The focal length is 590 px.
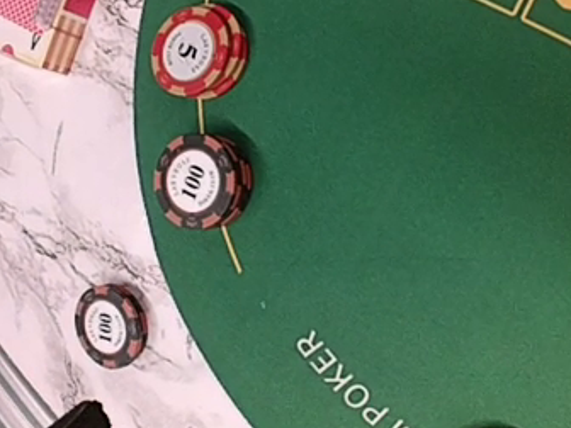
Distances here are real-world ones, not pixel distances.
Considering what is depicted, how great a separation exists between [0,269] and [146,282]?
108mm

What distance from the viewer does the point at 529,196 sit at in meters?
0.20

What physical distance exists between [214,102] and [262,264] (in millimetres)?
73

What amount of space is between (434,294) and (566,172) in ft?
0.22

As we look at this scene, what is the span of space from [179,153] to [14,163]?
0.412 feet

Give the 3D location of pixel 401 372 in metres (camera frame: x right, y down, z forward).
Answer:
(0.045, 0.064, 0.224)

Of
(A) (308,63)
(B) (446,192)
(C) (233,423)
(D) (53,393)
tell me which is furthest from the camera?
(D) (53,393)

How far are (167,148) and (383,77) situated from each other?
0.314 ft

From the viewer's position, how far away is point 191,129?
258 mm

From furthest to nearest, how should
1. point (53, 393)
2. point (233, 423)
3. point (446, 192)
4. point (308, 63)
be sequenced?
point (53, 393) → point (233, 423) → point (308, 63) → point (446, 192)

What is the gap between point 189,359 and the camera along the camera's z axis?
264 mm

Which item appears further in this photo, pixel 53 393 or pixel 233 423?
pixel 53 393

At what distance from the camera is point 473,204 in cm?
21.2

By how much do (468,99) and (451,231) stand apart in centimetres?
5.1

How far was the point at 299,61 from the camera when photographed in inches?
9.34

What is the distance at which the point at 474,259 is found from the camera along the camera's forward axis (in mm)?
212

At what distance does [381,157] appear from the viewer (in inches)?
8.86

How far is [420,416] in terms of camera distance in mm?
222

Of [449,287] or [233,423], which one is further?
[233,423]

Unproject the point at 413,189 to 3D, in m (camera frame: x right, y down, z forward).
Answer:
(0.049, -0.009, 0.221)

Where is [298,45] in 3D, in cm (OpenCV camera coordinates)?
(0.5, -7.0, 23.8)

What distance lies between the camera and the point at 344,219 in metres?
0.23

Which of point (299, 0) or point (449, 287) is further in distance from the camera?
point (299, 0)
